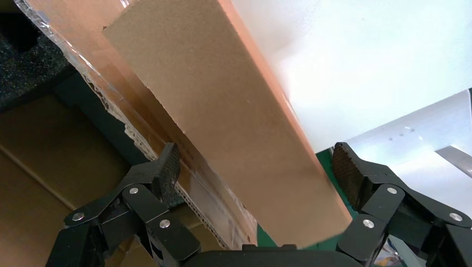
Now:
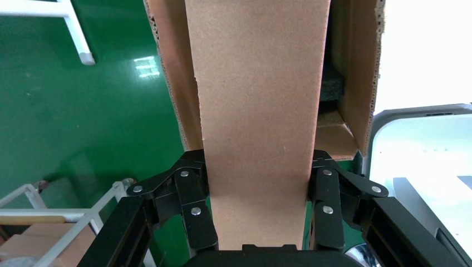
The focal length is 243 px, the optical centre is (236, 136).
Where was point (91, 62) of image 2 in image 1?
hidden
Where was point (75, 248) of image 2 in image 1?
out of view
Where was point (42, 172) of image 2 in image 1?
out of view
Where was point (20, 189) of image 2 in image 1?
out of view
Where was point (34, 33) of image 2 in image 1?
out of view
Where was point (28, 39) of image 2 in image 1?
out of view
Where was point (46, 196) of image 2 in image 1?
out of view
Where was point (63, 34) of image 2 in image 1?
out of view
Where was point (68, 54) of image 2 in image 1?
out of view
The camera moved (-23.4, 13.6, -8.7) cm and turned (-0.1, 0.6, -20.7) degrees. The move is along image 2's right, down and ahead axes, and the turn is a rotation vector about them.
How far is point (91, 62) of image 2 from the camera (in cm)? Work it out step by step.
Same point in image 1: hidden, so can't triangulate
Depth ~ 106.3 cm
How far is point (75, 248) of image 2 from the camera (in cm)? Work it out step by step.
Same point in image 1: out of view, so can't triangulate
Depth ~ 103.9 cm
